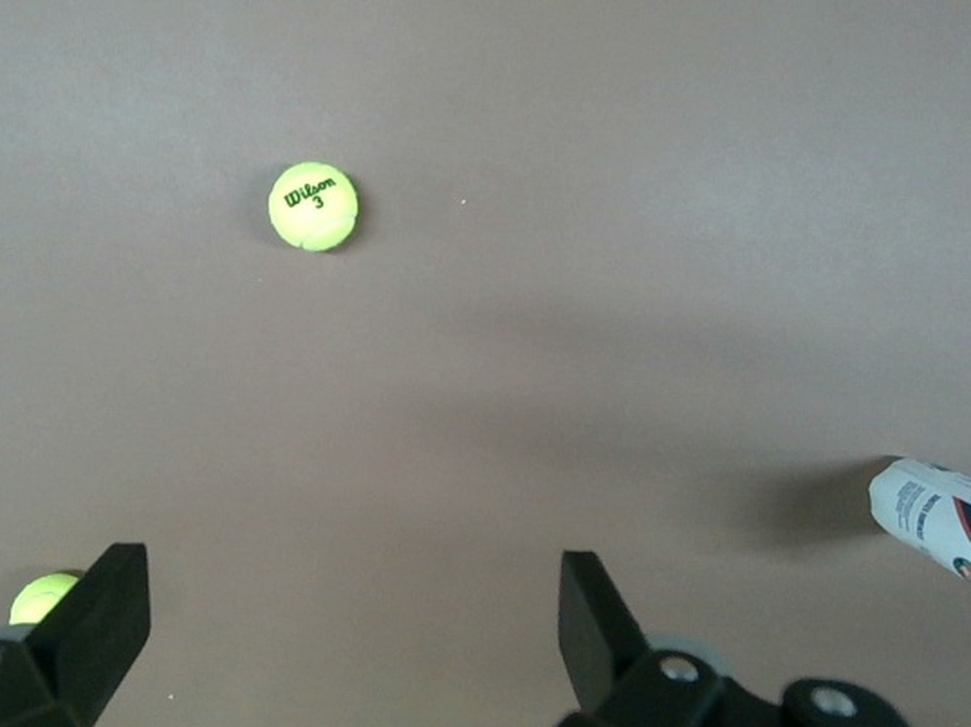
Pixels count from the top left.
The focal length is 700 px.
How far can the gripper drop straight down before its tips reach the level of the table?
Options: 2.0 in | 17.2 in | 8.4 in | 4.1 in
17.2 in

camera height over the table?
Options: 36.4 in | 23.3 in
23.3 in

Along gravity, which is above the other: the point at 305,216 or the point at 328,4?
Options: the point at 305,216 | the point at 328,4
the point at 305,216

